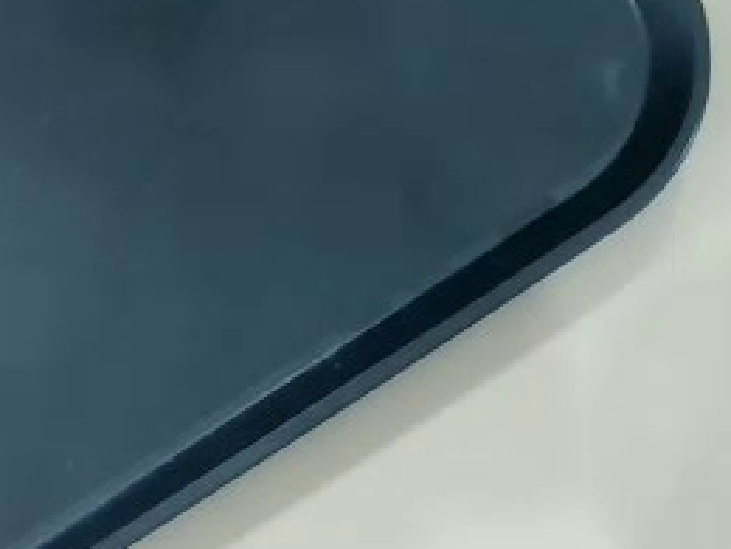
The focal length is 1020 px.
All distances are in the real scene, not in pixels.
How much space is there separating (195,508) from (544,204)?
0.382ft

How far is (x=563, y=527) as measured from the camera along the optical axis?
243 mm

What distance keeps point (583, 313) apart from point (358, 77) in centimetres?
8.4

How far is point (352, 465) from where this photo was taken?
0.25 m

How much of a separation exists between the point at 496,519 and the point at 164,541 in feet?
0.27

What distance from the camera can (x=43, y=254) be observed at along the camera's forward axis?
0.26 meters

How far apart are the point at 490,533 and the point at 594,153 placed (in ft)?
0.33

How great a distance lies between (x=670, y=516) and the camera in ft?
0.79

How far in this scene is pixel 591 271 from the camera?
0.834ft

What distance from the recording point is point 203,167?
261 millimetres

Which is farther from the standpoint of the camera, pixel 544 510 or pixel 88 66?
pixel 88 66

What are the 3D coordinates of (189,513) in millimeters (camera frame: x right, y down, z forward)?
(-44, 60, 248)

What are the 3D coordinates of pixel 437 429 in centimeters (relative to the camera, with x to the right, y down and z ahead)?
(1.8, 3.8, 24.9)

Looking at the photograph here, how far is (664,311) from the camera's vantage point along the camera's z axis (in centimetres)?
25.1

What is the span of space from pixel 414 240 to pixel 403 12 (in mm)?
62

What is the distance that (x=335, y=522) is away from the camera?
0.25 m

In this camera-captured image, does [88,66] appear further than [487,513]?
Yes

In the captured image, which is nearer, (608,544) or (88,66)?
(608,544)

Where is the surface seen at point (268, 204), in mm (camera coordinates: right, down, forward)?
(-25, -18, 258)

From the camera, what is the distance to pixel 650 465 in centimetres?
24.5
